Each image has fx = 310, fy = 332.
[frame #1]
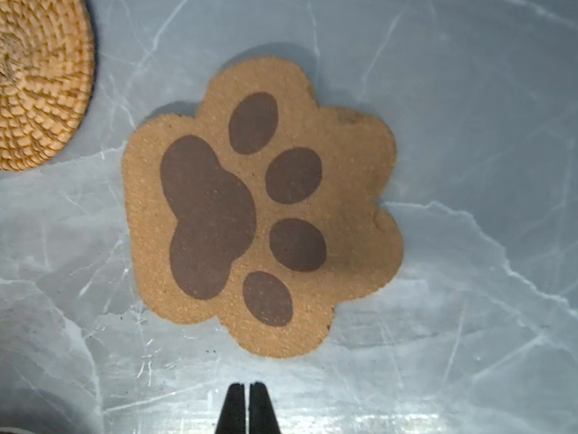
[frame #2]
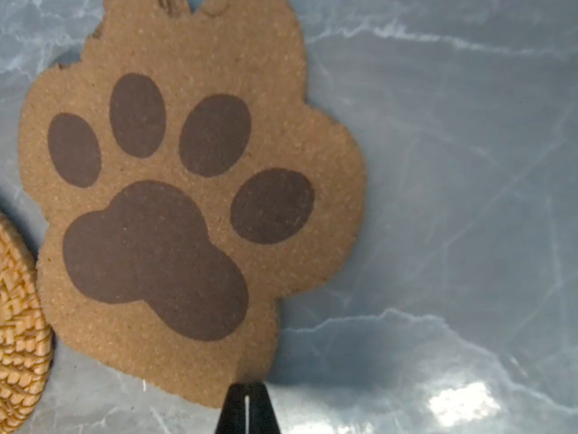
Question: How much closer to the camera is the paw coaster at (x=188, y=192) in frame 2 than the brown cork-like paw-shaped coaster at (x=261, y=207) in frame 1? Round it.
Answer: 0.04m

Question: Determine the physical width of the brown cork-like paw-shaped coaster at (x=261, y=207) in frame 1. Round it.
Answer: 0.11m

